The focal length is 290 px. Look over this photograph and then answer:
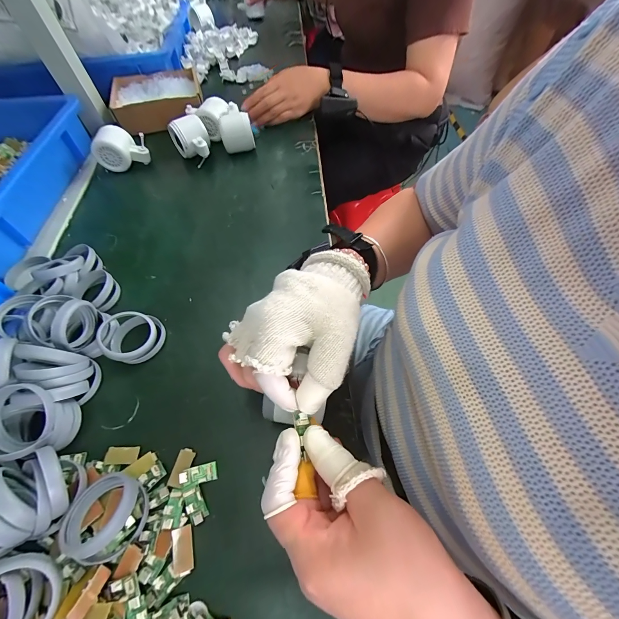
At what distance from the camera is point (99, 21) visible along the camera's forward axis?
22.98 inches

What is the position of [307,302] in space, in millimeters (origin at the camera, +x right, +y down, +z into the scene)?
(-1, -5, 213)

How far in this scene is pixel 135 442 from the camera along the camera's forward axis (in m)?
0.29

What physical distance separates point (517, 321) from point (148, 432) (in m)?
0.34

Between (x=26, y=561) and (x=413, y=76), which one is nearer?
(x=26, y=561)

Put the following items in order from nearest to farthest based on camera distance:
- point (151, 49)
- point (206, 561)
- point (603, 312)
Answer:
point (603, 312) → point (206, 561) → point (151, 49)

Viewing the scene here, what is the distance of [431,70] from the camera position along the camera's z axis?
58.6 cm

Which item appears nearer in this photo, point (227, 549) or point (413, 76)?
point (227, 549)

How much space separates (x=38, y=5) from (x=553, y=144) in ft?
2.46

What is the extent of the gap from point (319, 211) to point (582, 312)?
0.36m

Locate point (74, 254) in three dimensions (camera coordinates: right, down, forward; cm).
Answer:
(-32.8, -7.6, 40.4)

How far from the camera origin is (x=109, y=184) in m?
0.52

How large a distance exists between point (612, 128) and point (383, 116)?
1.849 feet

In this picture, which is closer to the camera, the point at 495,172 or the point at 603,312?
the point at 603,312

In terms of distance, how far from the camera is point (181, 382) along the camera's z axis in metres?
0.32

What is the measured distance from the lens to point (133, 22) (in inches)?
26.26

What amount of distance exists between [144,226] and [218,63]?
0.60m

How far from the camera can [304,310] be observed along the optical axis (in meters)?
0.21

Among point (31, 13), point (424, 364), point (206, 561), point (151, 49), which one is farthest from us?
point (151, 49)

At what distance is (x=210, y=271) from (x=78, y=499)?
27.4cm

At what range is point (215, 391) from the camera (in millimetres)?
315

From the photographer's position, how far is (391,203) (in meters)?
0.35

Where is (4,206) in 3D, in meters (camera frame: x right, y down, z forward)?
(-0.398, -0.134, 0.379)
